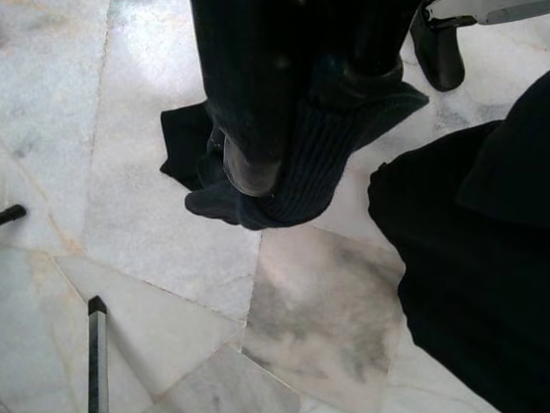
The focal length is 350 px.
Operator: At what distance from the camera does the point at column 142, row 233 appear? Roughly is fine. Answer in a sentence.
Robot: The camera sees the point at column 142, row 233 at a depth of 24 inches.
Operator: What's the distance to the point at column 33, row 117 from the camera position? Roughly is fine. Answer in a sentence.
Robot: The camera is separated from the point at column 33, row 117 by 23 inches.
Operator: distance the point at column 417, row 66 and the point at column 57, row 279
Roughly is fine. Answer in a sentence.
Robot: The distance separating the point at column 417, row 66 and the point at column 57, row 279 is roughly 29 inches.
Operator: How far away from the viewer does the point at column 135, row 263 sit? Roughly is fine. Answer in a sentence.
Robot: The picture puts the point at column 135, row 263 at a depth of 24 inches.
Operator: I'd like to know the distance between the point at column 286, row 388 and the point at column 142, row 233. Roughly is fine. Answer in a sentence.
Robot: Measured point to point, the point at column 286, row 388 and the point at column 142, row 233 are 16 inches apart.
